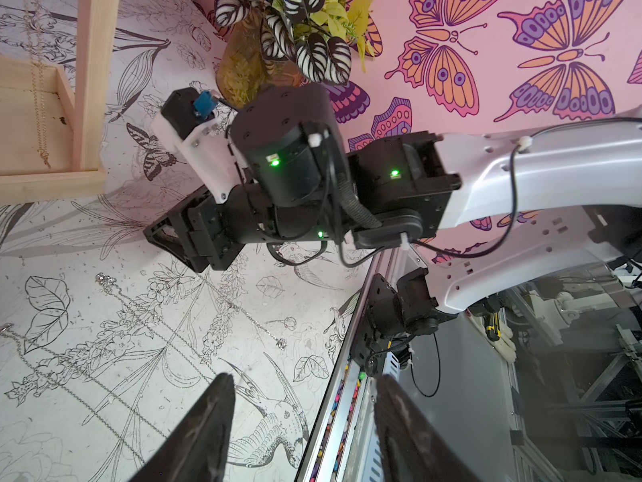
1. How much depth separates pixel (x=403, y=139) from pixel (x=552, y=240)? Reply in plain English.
Relative to the camera, pixel (x=552, y=240) is deeper than pixel (x=403, y=139) by 0.080 meters.
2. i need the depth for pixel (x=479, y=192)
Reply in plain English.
Looking through the camera, pixel (x=479, y=192) is about 0.214 meters away.
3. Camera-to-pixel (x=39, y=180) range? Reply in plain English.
The range from the camera to pixel (x=39, y=180) is 0.246 meters.
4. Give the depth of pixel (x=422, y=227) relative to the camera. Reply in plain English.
Pixel (x=422, y=227) appears at a camera distance of 0.218 meters.
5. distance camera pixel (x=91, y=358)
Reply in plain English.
Seen from the camera, pixel (x=91, y=358) lies at a depth of 0.248 meters.
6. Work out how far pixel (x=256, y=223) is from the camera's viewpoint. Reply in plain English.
Looking through the camera, pixel (x=256, y=223) is about 0.248 meters away.
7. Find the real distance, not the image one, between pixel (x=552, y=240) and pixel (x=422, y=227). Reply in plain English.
Pixel (x=552, y=240) and pixel (x=422, y=227) sit about 0.203 meters from each other.
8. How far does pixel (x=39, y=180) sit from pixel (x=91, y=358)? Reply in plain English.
The 3D distance between pixel (x=91, y=358) and pixel (x=39, y=180) comes to 0.169 meters.
